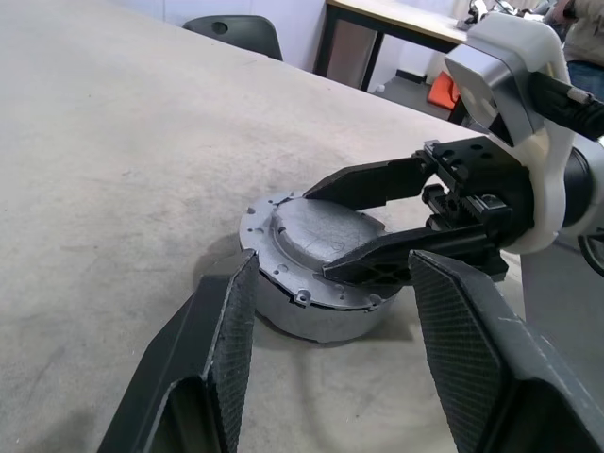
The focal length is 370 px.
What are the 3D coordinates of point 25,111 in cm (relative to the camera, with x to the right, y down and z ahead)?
(-21.2, -9.0, 28.4)

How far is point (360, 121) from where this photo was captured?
0.44 meters

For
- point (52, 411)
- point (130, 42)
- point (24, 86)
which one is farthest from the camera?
point (130, 42)

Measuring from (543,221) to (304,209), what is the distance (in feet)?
0.36

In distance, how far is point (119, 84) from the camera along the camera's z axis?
36.5cm

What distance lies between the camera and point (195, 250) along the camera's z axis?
0.683ft

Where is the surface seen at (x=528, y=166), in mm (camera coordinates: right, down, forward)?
(100, -28, 165)

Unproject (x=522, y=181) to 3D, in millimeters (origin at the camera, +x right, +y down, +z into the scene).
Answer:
(97, -21, 165)

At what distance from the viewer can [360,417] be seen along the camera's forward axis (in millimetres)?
153

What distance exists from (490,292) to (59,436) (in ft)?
0.46

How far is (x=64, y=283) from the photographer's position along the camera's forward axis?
171mm

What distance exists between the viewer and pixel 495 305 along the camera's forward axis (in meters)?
0.07

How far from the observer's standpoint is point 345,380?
0.542 feet

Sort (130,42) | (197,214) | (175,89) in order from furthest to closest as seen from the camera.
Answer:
(130,42) → (175,89) → (197,214)

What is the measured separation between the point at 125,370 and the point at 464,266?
131 millimetres

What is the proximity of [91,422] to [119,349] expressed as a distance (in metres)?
0.03

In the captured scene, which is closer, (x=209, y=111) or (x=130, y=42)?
(x=209, y=111)

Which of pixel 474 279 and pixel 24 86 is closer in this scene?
pixel 474 279

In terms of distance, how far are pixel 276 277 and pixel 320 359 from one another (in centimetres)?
4.4

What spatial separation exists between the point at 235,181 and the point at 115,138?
0.10 m

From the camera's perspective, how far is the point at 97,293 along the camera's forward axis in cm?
17.1

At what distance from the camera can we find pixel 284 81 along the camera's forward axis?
0.49m

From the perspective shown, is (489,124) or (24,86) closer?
(489,124)
